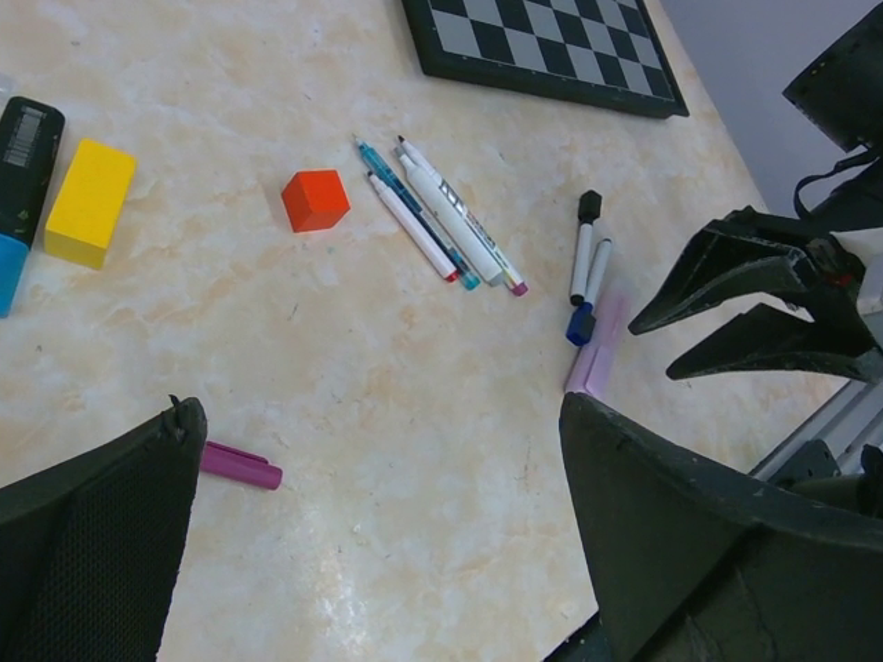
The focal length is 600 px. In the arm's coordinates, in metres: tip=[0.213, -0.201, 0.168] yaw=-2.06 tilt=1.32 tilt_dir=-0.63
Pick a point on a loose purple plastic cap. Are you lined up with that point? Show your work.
Loose purple plastic cap: pixel (242, 465)
Spot straight below the gripper: (221, 492)
Offset right in the image ≈ 0.006 m
Offset up in the image ≈ 0.011 m
Image right, in the arm's axes = (cos(yaw), sin(yaw)) = (cos(-2.06), sin(-2.06)) = (-0.470, -0.883)
Image up, in the arm's axes = (-sin(yaw), cos(yaw)) = (0.883, -0.470)
Move = offset right × image right + offset up × image up = 0.006 × (-0.470, -0.883) + 0.011 × (0.883, -0.470) = (0.007, -0.010) m
Target = tip + move = (0.213, -0.201) + (0.007, -0.010) = (0.220, -0.211) m
Distance to move = √(0.007² + (-0.010)²) = 0.012 m
Lined up (within 0.02 m)? 0.012 < 0.02, so yes
